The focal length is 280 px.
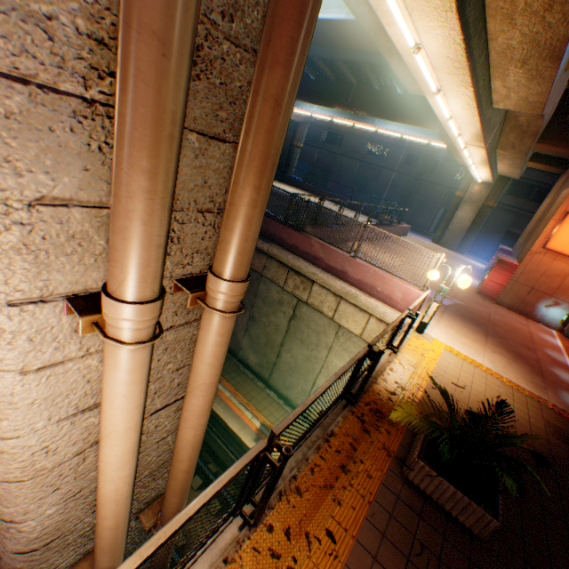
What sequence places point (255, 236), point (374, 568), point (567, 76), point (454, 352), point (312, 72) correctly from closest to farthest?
point (255, 236) → point (374, 568) → point (454, 352) → point (567, 76) → point (312, 72)

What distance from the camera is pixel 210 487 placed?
6.88ft

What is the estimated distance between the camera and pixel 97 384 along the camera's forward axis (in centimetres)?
163

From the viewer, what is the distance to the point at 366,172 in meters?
41.2

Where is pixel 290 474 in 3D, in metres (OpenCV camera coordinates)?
(0.07, 2.36, 3.54)

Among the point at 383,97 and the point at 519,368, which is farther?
the point at 383,97

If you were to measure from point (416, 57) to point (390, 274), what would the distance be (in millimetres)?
5538

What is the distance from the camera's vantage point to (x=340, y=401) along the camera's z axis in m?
5.05

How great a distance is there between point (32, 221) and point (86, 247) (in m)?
0.21

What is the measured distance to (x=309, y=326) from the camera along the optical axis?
11.2 metres

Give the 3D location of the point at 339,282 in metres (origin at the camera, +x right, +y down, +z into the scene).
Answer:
(1.92, -0.08, 9.98)

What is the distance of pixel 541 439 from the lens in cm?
563

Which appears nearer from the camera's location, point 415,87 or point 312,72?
point 415,87

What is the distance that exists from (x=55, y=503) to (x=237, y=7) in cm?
296

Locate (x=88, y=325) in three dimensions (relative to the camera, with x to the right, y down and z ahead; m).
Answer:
(-0.84, 0.18, 1.22)

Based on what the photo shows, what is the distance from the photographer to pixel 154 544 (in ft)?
5.69

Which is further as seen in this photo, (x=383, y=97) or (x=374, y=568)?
(x=383, y=97)

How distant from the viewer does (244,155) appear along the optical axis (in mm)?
1292

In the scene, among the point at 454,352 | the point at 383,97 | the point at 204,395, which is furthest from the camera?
the point at 383,97

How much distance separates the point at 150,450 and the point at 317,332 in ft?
29.5

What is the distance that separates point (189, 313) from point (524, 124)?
16.8 metres

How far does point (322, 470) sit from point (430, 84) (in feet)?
29.5

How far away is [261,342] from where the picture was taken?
12.9 meters
